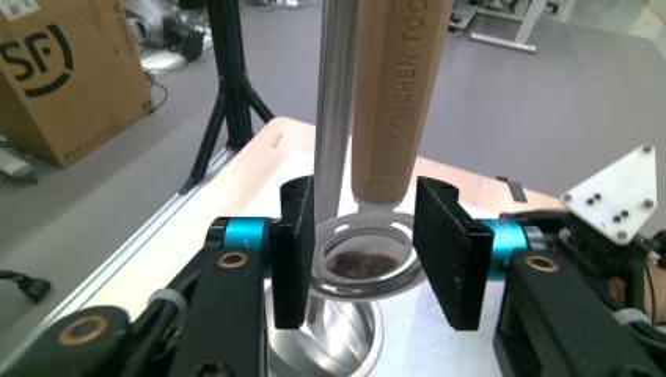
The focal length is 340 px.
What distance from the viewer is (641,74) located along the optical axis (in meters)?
2.381

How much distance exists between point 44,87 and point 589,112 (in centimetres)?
260.0

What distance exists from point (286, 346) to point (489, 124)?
1.734 m

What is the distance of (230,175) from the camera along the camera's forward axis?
0.543 meters

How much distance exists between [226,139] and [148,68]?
78.0cm

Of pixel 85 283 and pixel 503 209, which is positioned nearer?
pixel 503 209

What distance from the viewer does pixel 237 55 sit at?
1.201 metres

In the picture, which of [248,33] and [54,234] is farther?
[248,33]

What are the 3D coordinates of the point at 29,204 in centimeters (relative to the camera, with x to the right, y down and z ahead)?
(-107.8, 5.8, 119.8)

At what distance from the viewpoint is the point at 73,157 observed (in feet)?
4.443

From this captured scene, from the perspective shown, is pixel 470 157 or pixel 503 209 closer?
pixel 503 209

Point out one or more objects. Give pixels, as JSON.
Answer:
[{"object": "stand pole", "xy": [336, 101]}]

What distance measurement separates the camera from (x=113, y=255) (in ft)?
3.521

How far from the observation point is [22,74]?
43.60 inches

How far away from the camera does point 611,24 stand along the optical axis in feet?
10.486

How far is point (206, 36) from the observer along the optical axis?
2.164 meters

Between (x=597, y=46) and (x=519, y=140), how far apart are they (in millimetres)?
1823

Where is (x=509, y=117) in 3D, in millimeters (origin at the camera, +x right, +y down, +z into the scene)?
(957, -389, 1842)
